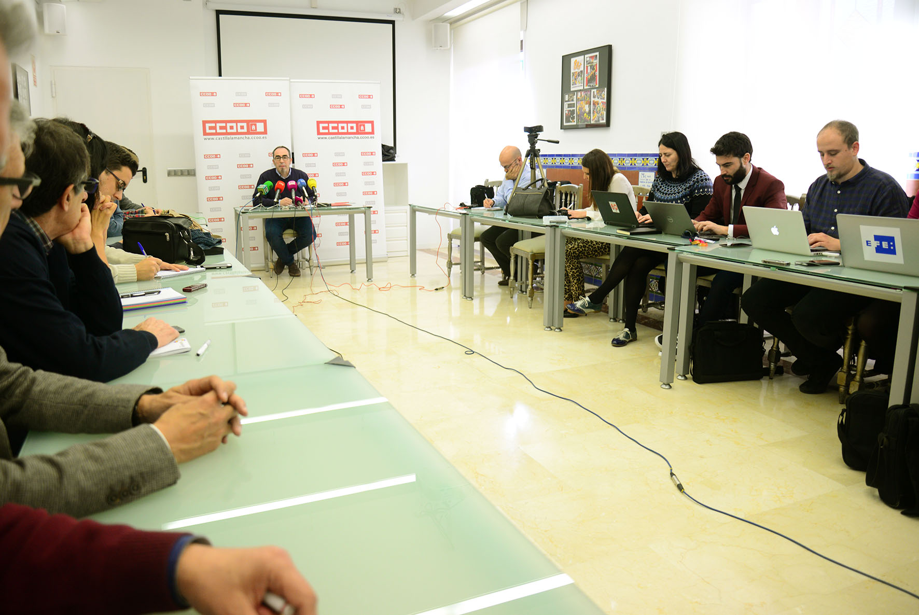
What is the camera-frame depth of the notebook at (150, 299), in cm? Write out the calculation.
Edge pixels: (122, 304), (185, 296)
Real span parallel to the image plane ≈ 20.0 cm
Span in the image = sqrt((185 - 122)^2 + (304 - 296)^2) = 64 px
Focal length ≈ 670 px
Distance = focal length * real span / span in the image = 670 * 20.0 / 64 = 209.4 cm
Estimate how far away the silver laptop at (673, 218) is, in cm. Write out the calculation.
Edge pixels: (645, 202), (695, 234)
Real span parallel to the image plane ≈ 32.5 cm
Span in the image = sqrt((695 - 645)^2 + (234 - 202)^2) = 59 px
Distance = focal length * real span / span in the image = 670 * 32.5 / 59 = 369.1 cm
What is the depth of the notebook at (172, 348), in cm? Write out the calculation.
Edge pixels: (149, 354), (191, 346)
Real span parallel to the image plane ≈ 9.8 cm
Span in the image = sqrt((191 - 149)^2 + (354 - 346)^2) = 43 px
Distance = focal length * real span / span in the image = 670 * 9.8 / 43 = 152.7 cm
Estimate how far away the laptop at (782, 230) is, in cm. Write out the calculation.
Edge pixels: (743, 207), (811, 253)
Real span parallel to the image plane ≈ 37.6 cm
Span in the image = sqrt((811 - 743)^2 + (253 - 207)^2) = 82 px
Distance = focal length * real span / span in the image = 670 * 37.6 / 82 = 307.2 cm
